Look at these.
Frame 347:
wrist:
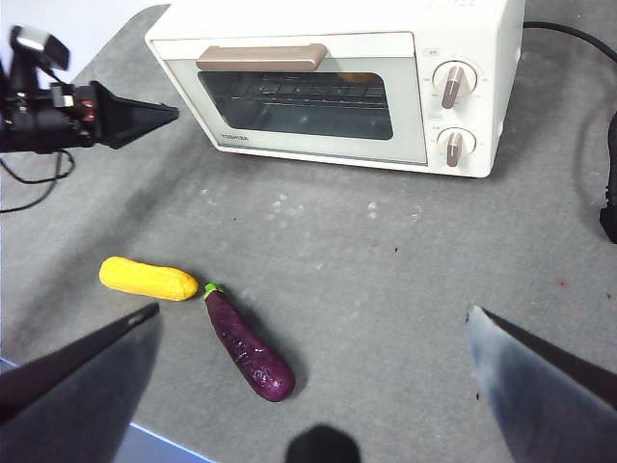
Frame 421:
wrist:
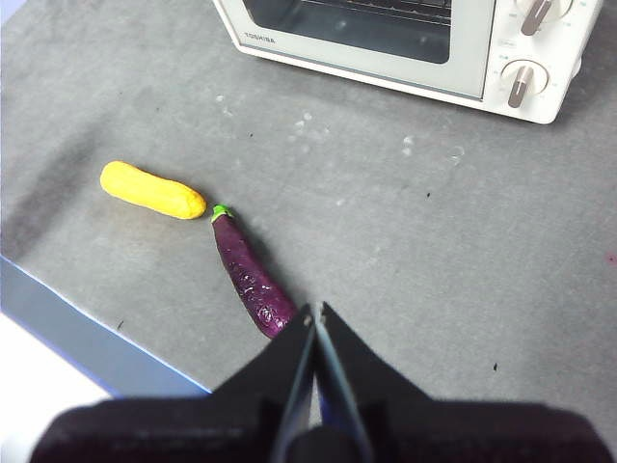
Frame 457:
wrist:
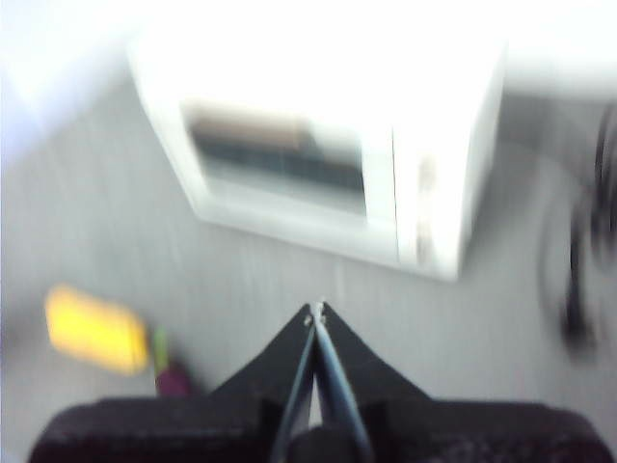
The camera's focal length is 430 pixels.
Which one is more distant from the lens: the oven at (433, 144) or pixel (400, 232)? pixel (400, 232)
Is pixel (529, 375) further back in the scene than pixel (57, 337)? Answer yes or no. no
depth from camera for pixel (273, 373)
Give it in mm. 88
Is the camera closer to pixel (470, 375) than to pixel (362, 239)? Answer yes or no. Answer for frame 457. yes
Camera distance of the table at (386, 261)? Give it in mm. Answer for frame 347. 466
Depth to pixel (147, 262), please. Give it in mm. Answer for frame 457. 566
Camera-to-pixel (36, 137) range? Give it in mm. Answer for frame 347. 438
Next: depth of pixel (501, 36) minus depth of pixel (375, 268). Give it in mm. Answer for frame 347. -119
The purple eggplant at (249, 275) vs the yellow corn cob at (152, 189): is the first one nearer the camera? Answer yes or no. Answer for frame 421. yes
